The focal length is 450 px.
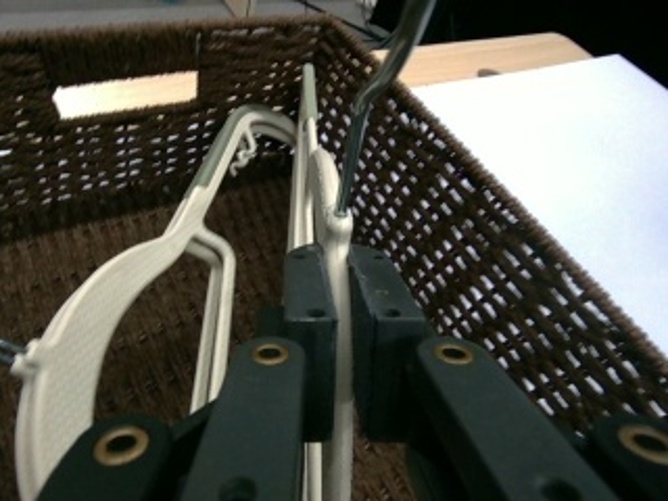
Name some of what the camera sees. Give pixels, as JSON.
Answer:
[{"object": "top hanger", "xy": [328, 224]}]

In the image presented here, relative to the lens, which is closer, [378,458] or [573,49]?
[378,458]

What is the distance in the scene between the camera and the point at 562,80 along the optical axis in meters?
0.595

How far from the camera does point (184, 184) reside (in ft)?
0.995

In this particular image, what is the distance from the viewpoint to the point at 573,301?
204 mm

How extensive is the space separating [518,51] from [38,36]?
0.638 metres

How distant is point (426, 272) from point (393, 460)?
10.4cm

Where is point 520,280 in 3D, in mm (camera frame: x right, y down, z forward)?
(88, 14, 221)

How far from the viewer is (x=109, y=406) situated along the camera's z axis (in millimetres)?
214

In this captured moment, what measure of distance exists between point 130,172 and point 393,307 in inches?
9.60

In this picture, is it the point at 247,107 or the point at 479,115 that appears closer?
the point at 247,107

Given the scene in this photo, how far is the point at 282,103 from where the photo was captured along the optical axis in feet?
1.002

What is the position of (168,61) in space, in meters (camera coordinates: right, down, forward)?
(-0.089, -0.102, 0.235)

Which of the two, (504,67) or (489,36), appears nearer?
(504,67)

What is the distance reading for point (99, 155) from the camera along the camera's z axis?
0.832ft

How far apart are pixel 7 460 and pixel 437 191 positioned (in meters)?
0.243

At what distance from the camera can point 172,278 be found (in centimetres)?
26.4

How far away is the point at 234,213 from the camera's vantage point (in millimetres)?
305
